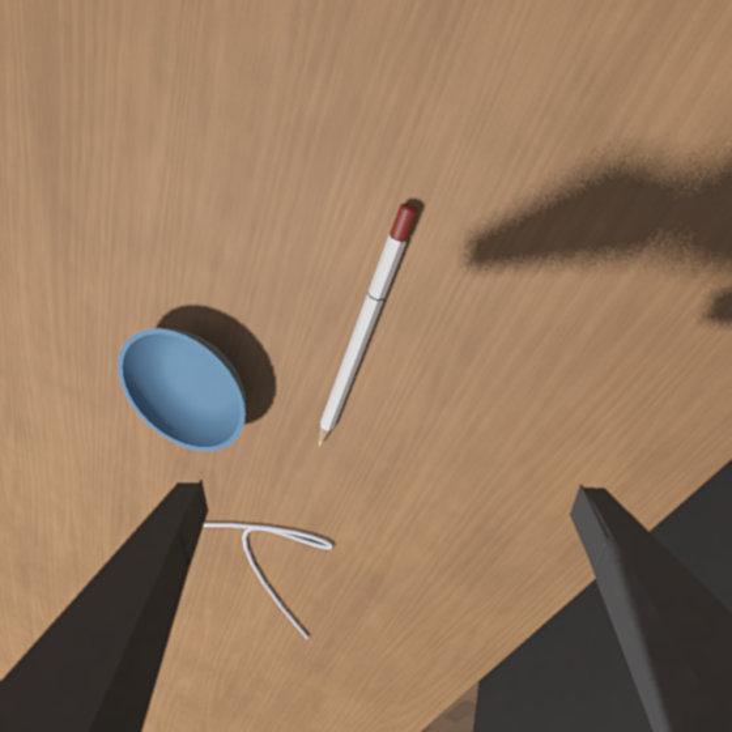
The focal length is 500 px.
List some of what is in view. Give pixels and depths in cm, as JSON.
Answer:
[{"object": "bowl", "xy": [183, 388], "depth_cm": 30.7}, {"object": "pencil", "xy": [369, 314], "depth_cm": 23.9}]

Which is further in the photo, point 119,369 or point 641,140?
point 119,369

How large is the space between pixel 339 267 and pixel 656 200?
0.435 ft

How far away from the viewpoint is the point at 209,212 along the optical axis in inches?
9.69

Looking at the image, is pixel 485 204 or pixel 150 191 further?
pixel 150 191

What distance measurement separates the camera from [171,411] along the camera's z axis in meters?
0.311

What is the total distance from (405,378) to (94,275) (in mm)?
188

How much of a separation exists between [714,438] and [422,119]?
18.8cm

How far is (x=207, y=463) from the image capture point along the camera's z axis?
34.2cm

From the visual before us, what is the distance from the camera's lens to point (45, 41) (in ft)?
0.749

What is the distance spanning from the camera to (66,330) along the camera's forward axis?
1.047ft

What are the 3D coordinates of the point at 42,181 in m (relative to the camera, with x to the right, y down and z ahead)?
(-0.172, -0.098, 0.267)

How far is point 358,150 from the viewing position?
0.690 ft

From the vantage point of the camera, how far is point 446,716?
6.472ft

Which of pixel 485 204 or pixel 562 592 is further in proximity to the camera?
pixel 562 592

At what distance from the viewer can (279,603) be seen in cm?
39.6

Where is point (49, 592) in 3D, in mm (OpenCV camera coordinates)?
(-332, 237, 526)

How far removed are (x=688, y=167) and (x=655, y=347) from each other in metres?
0.072
